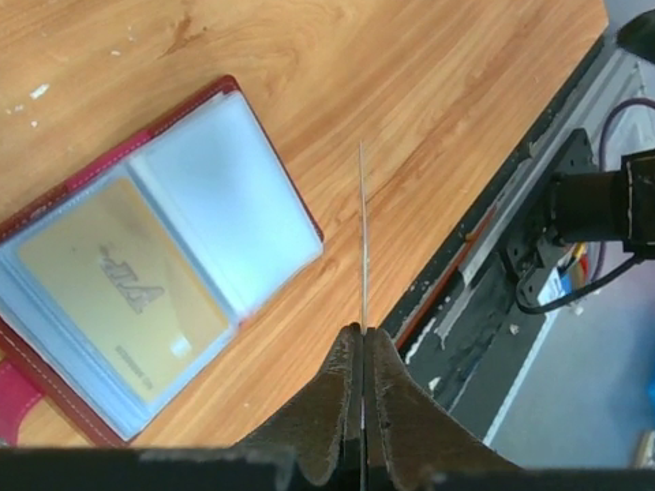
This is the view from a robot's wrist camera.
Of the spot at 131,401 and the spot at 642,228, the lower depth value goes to the spot at 131,401.
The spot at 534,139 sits 524 millimetres from the camera.
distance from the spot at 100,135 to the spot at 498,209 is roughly 322 millimetres
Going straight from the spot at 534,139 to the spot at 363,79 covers 223 millimetres.
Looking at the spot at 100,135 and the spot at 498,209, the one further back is the spot at 498,209.
